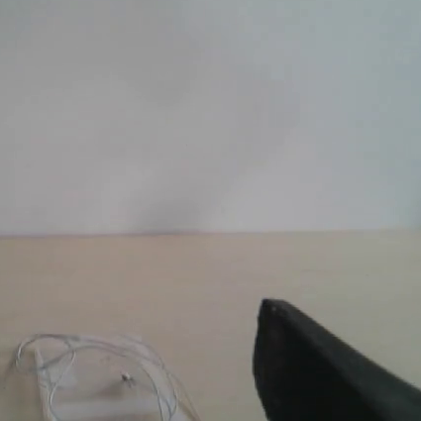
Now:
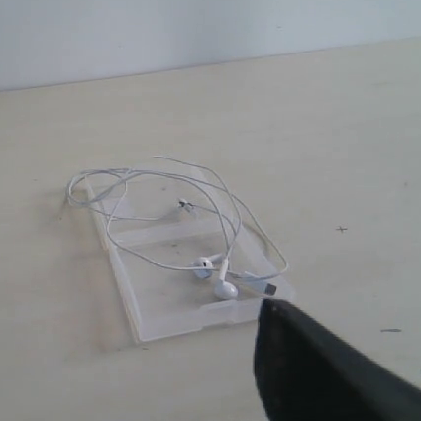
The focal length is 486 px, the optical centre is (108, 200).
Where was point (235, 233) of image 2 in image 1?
[170, 414]
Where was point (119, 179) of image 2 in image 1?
[68, 348]
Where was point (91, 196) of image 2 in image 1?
[39, 362]
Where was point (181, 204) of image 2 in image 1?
[124, 378]
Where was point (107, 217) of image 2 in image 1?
[52, 386]
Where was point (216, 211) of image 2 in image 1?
[155, 389]
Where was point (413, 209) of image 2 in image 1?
hidden
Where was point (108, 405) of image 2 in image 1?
out of view
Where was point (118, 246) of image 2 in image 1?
[59, 419]
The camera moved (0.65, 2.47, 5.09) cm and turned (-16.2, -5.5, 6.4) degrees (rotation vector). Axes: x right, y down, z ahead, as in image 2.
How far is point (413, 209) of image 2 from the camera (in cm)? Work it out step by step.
Match in image 1: hidden, so can't triangulate
Depth by eye ~ 41.8 cm
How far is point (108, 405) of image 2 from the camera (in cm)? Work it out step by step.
Match in image 1: out of view, so can't triangulate
Depth by eye ~ 28.2 cm
